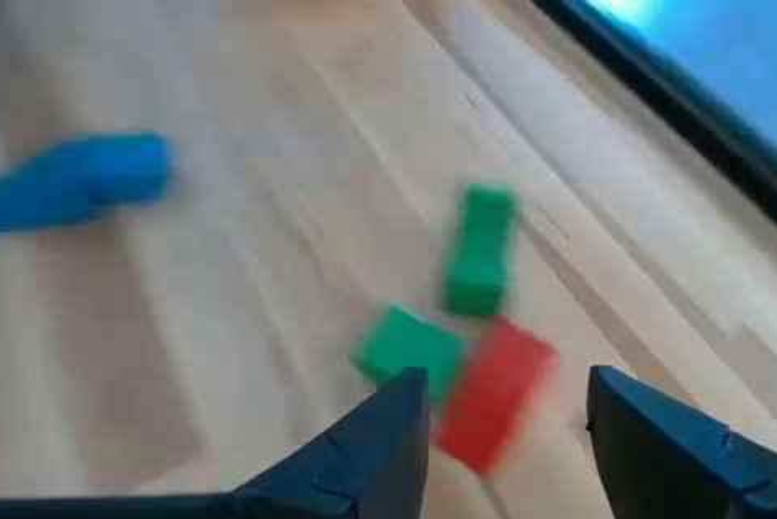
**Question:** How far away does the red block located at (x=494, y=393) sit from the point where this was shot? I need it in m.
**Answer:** 0.219 meters

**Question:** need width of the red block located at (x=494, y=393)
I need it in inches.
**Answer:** 1.1 inches

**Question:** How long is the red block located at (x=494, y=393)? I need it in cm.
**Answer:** 5.9 centimeters

